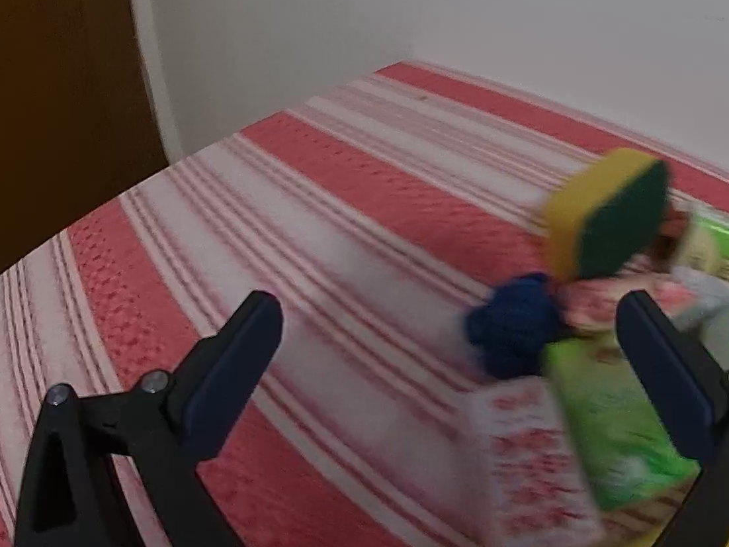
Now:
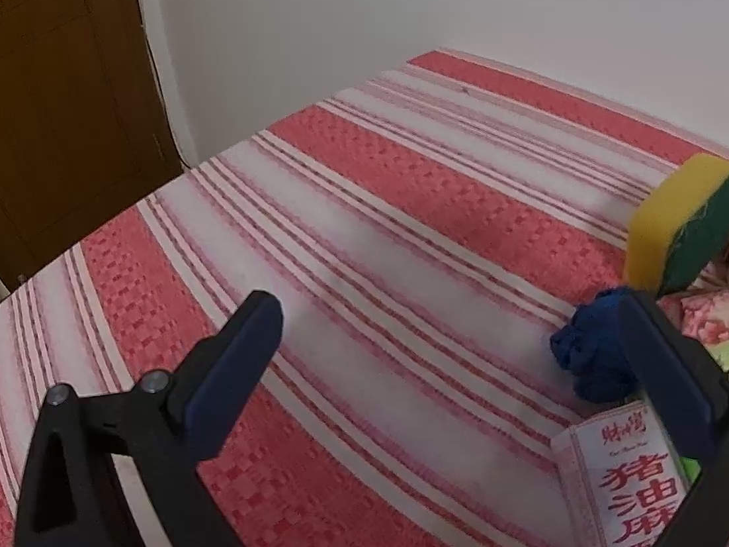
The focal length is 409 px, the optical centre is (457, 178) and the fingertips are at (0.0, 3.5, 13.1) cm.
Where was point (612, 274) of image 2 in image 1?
[538, 263]
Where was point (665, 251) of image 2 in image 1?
[580, 239]
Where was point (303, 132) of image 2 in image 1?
[270, 135]
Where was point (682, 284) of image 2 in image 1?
[603, 272]
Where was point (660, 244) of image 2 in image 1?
[576, 232]
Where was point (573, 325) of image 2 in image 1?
[490, 306]
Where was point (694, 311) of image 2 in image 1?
[592, 291]
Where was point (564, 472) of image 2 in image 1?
[462, 438]
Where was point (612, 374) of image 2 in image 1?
[513, 348]
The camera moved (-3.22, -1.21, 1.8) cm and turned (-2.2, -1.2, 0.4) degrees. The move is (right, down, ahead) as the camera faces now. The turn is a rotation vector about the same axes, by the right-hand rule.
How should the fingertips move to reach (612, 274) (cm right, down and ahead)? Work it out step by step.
Same point in image 1: (538, 263)
Lens distortion: too large to triangulate
Depth by eye ≈ 20.4 cm
Right of the camera ≈ 8.4 cm
Down from the camera ≈ 5.2 cm
From the fingertips = (right, down, depth) − fingertips = (8.4, 5.2, 20.4) − (0.0, 3.5, 13.1) = (8.4, 1.7, 7.3) cm
Between the fingers? no
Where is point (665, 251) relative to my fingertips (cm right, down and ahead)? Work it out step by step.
Same point in image 1: (580, 239)
Lens distortion: too large to triangulate
Depth by eye ≈ 15.7 cm
Right of the camera ≈ 8.9 cm
Down from the camera ≈ 3.2 cm
From the fingertips = (right, down, depth) − fingertips = (8.9, 3.2, 15.7) − (0.0, 3.5, 13.1) = (8.9, -0.3, 2.6) cm
Between the fingers? no
